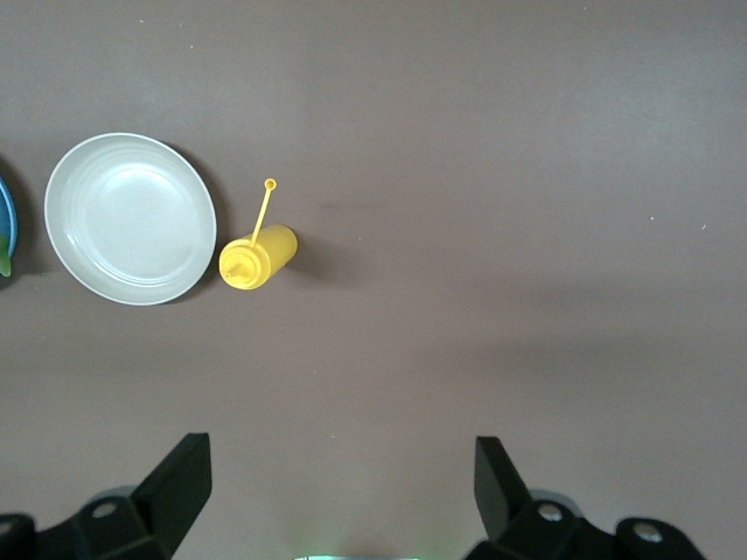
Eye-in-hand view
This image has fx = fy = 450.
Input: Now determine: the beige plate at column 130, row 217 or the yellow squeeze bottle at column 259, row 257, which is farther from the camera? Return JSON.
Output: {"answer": "beige plate"}
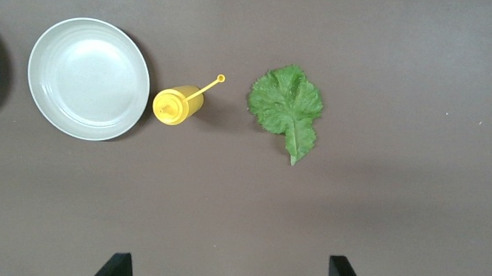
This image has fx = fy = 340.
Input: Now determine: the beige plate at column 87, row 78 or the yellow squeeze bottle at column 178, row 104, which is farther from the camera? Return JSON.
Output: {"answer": "beige plate"}
